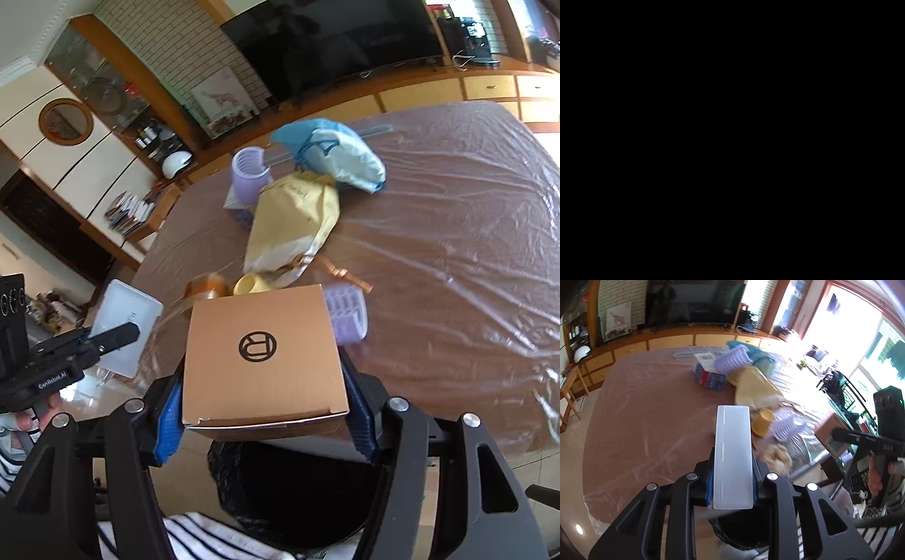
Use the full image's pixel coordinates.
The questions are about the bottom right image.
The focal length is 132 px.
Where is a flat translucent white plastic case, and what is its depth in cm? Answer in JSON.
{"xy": [733, 459], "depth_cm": 8.9}
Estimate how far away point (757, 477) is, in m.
0.077
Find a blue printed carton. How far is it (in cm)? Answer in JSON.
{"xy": [709, 378], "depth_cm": 25.2}
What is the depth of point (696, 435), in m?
0.205
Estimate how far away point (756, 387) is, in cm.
25.0
